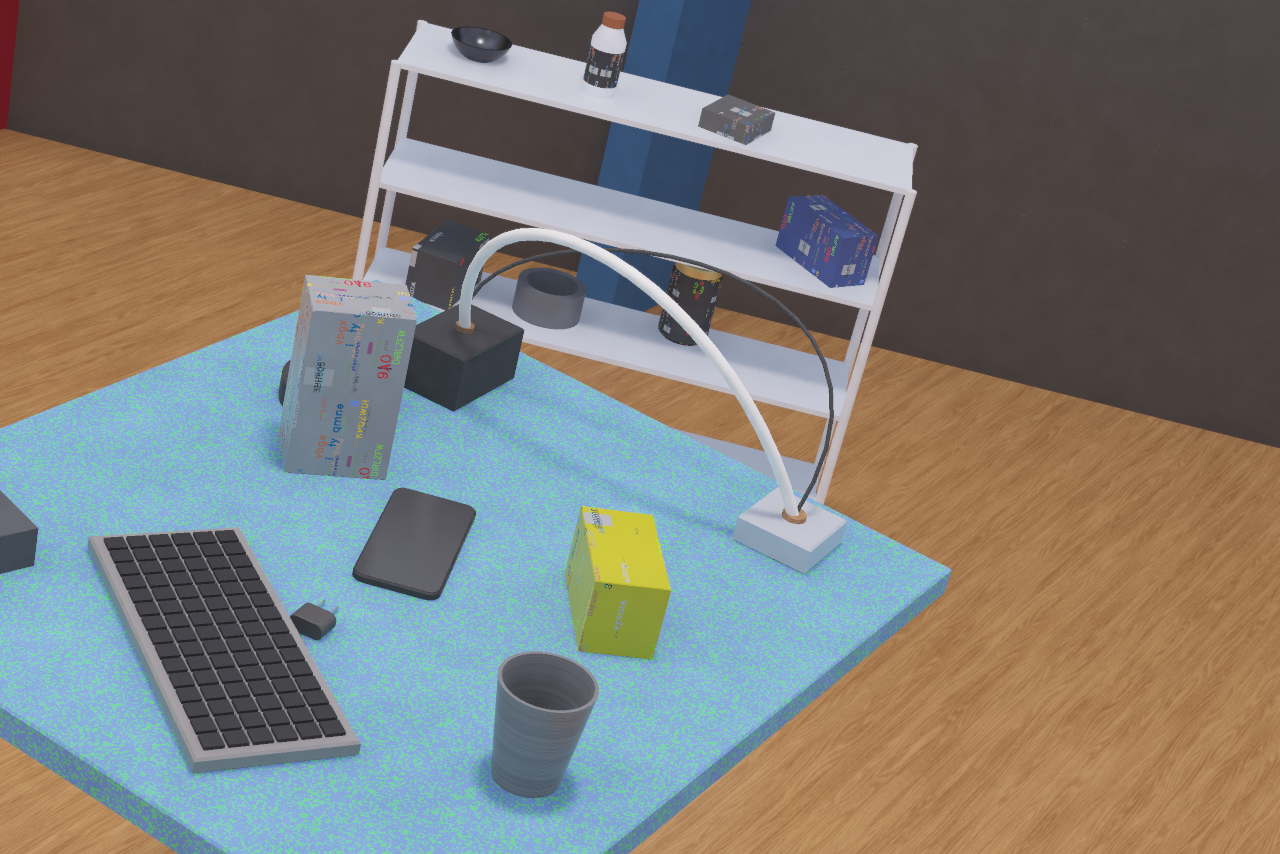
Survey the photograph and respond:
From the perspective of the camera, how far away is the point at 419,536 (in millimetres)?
2055

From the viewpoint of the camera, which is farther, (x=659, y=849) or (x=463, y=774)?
(x=659, y=849)

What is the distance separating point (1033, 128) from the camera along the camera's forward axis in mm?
4562

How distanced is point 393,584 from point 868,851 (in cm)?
151.0

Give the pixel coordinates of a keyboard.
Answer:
(221, 650)

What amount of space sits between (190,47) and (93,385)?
38.67 inches

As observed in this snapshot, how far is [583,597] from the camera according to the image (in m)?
1.97

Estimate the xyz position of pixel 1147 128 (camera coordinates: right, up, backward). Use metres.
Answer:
(0.979, 0.576, -4.536)

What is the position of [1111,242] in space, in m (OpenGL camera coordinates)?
(0.932, 0.365, -4.649)

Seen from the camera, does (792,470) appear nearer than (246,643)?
No

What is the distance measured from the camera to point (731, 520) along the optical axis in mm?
2218

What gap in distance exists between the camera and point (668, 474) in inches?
89.33

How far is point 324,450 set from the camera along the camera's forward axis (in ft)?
6.93

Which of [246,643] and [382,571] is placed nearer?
[246,643]

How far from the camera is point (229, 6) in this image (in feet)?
15.20

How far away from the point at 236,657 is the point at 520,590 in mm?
296

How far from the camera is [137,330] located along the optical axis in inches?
164.58

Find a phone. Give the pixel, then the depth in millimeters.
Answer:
[415,544], 2043 millimeters

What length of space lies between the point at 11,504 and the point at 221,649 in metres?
0.23
